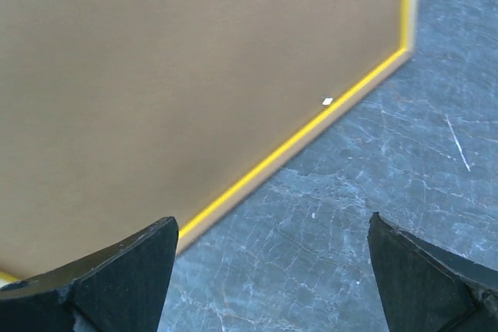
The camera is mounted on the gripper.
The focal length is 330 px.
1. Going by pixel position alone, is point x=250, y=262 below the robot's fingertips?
yes
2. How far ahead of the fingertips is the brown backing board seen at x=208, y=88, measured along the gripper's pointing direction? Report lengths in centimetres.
13.5 cm
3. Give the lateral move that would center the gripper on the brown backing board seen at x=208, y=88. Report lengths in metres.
0.049 m left
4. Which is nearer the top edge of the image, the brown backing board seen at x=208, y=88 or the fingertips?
the brown backing board seen at x=208, y=88
